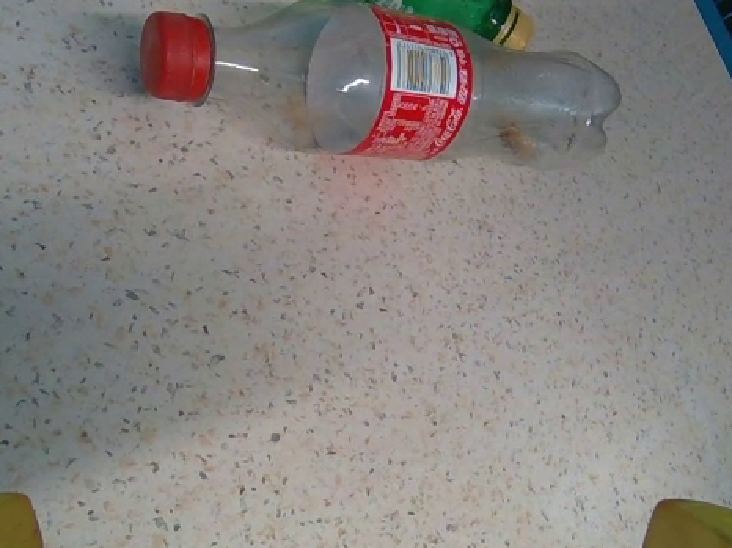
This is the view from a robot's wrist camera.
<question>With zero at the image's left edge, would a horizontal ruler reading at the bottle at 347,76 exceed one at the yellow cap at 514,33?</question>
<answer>no</answer>
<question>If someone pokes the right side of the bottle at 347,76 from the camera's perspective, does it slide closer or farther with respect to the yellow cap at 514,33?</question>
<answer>farther</answer>
